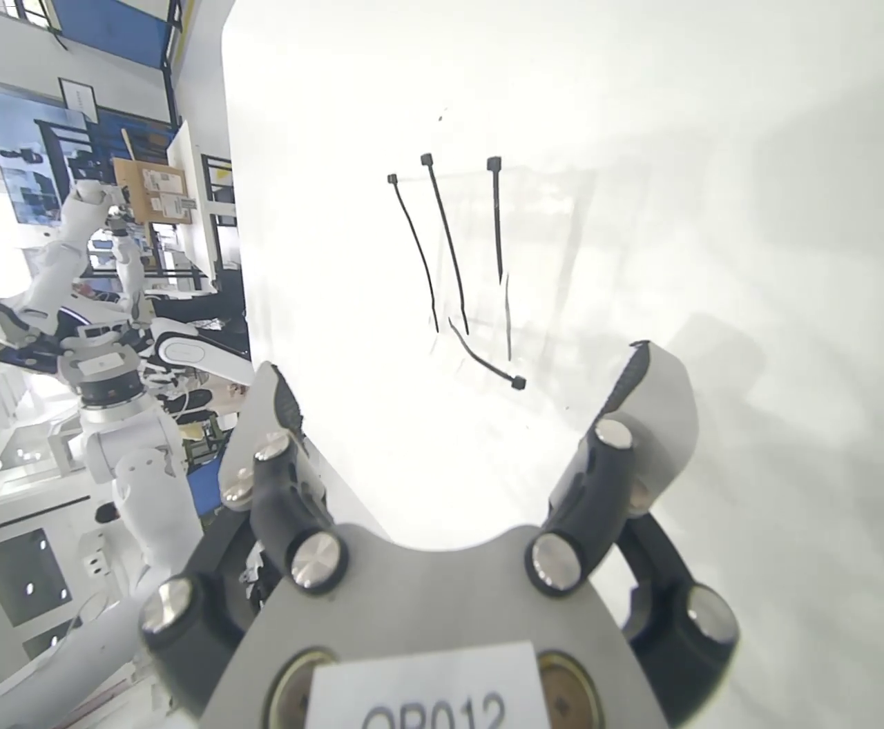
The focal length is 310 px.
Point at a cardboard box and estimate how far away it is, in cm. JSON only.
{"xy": [157, 188], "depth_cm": 132.1}
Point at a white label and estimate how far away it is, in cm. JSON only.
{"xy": [108, 360], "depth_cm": 40.8}
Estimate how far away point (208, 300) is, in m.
2.084
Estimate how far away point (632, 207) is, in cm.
12.8
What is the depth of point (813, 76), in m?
0.090
